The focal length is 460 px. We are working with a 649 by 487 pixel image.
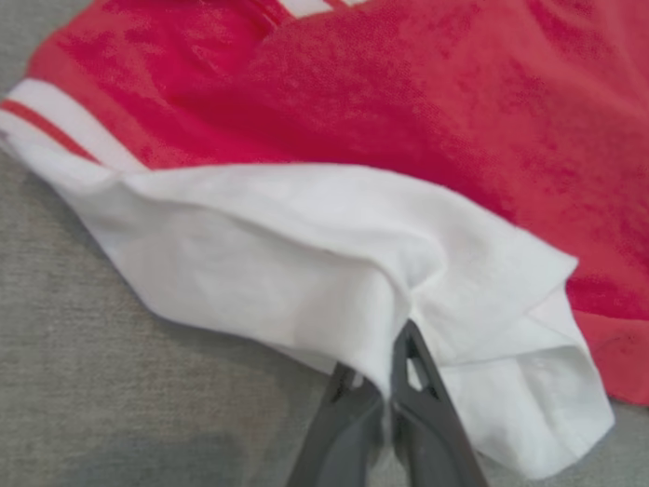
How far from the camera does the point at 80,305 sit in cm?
11.7

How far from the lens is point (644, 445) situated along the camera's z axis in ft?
0.519

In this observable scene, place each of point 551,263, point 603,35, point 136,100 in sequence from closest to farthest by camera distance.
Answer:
1. point 551,263
2. point 136,100
3. point 603,35

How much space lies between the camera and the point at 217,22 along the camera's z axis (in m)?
0.138

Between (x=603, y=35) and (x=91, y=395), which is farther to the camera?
(x=603, y=35)

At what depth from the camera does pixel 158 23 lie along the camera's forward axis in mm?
133

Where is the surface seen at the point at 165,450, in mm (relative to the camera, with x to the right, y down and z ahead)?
(-38, 50, 112)

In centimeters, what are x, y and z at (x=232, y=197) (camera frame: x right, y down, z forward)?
(-1.8, -0.9, 9.8)

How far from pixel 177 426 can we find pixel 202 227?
51 millimetres

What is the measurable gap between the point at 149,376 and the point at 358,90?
9.0 centimetres

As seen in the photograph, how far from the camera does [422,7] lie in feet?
0.418

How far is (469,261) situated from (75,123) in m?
0.099

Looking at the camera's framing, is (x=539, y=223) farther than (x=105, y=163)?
Yes

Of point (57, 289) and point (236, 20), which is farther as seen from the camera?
point (236, 20)

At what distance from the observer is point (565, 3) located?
0.157 metres

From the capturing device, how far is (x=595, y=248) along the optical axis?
157mm

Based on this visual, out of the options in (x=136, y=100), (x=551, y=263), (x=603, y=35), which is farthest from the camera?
(x=603, y=35)

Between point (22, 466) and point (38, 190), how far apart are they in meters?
0.065

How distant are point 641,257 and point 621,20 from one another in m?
0.096

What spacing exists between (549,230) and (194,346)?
0.116 metres

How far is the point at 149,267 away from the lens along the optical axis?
113 millimetres

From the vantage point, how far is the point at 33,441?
4.13 inches

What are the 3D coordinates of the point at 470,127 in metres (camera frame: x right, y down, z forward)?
(0.043, -0.034, 0.133)
